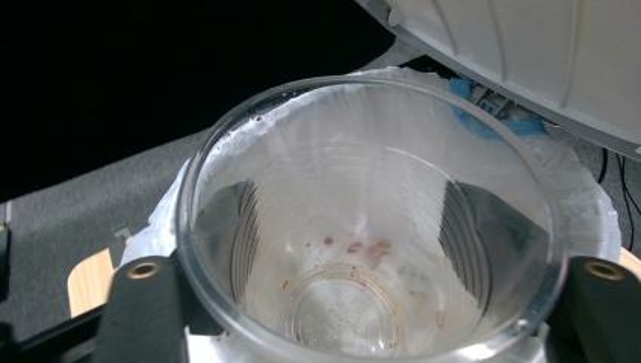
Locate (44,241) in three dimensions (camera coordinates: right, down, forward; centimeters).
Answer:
(-95.4, 20.5, 113.1)

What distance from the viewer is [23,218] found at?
1.19m

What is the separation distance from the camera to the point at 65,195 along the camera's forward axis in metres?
1.25

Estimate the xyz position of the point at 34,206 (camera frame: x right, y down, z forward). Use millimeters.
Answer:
(-1072, 90, 1223)

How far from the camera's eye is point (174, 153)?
4.423ft

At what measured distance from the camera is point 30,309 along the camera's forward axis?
993 millimetres

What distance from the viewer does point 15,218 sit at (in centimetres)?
119.5

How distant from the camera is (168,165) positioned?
1.31 m

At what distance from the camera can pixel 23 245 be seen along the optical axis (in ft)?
3.69

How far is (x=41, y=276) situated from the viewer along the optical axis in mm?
1055

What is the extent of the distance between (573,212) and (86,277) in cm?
50.8

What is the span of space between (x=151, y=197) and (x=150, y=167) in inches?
6.23

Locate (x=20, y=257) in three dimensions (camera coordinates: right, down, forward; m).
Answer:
(-1.006, 0.254, 1.097)

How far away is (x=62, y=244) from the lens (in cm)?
112.0

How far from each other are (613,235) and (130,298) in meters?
0.20
